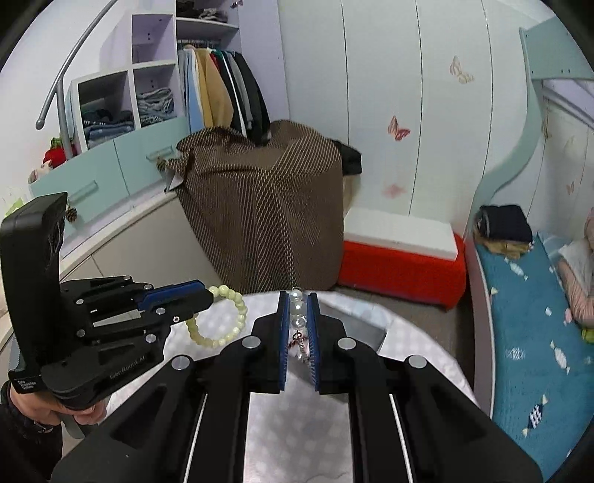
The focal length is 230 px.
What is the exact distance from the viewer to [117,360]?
0.078 meters

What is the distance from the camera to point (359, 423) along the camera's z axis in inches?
1.64

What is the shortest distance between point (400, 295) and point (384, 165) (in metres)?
0.719

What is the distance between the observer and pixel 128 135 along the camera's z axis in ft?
2.033

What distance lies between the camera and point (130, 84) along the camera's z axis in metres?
0.544

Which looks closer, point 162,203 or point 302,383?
point 302,383

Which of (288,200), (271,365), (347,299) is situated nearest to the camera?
(271,365)

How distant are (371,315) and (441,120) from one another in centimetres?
108.3

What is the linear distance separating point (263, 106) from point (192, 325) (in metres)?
1.256

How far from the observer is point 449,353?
0.853 metres

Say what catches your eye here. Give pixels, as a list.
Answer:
- pale yellow bead bracelet (223,320)

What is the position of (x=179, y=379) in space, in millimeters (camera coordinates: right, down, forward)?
(-35, 41, 53)

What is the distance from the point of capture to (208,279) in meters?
1.056

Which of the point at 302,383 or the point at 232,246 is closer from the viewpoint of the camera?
the point at 302,383

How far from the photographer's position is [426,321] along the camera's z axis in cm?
104.3

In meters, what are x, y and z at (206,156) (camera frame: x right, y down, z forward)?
(-0.342, -0.325, 0.782)

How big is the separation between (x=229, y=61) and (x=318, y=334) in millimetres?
1314

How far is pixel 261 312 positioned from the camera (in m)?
0.387
